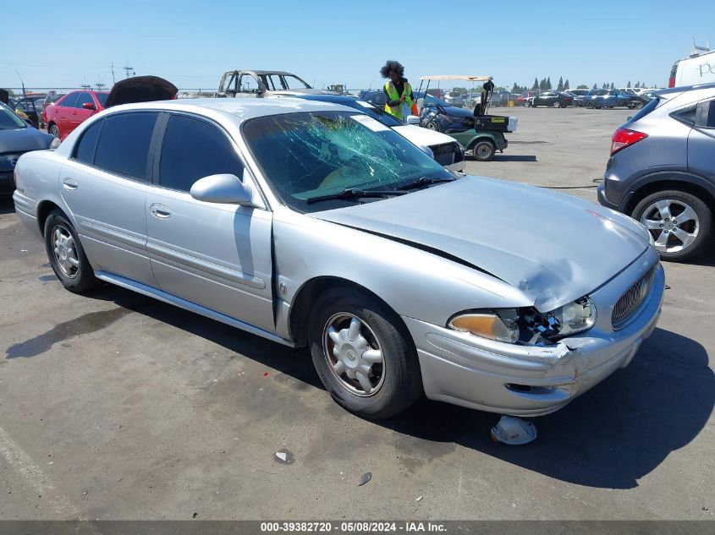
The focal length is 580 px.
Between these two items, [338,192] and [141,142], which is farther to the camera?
[141,142]

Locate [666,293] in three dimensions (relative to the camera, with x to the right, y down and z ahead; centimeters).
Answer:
(256, 22, 481)

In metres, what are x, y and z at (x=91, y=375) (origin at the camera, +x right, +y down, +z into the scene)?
(-1.69, 0.69, 3.70)

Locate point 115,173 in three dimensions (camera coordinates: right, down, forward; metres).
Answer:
(-1.76, -0.68, 4.21)

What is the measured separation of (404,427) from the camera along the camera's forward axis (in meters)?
3.08

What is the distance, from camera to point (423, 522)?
242cm

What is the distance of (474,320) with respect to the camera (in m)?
2.54

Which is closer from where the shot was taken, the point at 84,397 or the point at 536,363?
the point at 536,363

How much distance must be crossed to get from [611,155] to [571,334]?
13.2 ft

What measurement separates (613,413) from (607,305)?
799 mm

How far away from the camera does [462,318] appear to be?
8.42 ft

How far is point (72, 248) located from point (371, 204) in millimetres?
2933

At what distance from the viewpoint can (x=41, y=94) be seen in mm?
31469

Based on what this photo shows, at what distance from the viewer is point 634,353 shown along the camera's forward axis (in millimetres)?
2965

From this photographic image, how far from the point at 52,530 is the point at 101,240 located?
2419mm

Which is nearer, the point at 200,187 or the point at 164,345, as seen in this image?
the point at 200,187

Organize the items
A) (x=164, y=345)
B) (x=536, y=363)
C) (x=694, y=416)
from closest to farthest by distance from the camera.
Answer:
(x=536, y=363)
(x=694, y=416)
(x=164, y=345)

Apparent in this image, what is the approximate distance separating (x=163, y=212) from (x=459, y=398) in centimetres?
224

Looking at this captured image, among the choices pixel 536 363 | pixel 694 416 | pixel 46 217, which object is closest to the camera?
pixel 536 363

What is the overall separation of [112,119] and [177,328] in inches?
66.2

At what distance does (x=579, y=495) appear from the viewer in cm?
254

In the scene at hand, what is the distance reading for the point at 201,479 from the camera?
8.90 ft

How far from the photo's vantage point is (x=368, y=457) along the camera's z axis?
2836mm
